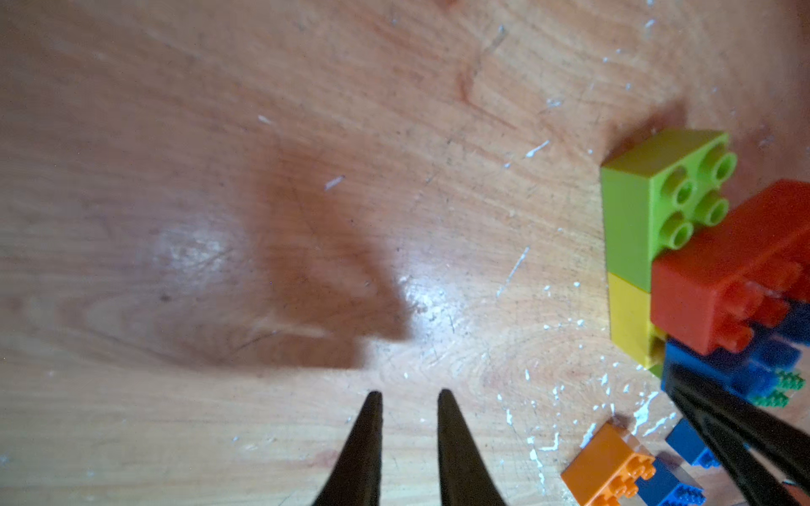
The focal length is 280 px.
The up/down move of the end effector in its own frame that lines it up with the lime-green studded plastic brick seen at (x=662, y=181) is 6.3 cm up.
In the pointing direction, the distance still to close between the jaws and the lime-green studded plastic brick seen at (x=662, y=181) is 3.0 cm.
